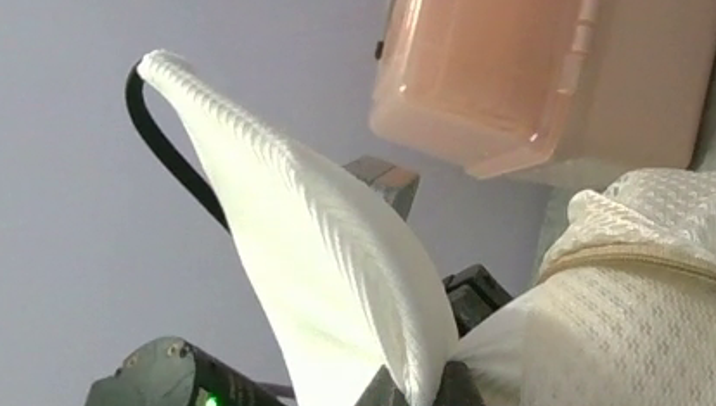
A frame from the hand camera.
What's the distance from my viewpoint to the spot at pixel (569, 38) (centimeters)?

47.4

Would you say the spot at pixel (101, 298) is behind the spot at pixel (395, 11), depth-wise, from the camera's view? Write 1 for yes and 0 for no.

1

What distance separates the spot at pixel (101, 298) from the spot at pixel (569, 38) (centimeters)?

53.2

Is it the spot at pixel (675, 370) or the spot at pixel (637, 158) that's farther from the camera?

spot at pixel (637, 158)

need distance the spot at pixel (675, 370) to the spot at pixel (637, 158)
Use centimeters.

36.7

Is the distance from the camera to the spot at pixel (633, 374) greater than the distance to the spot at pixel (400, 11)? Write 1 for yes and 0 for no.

0

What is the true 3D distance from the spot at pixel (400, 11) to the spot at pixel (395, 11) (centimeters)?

5.2

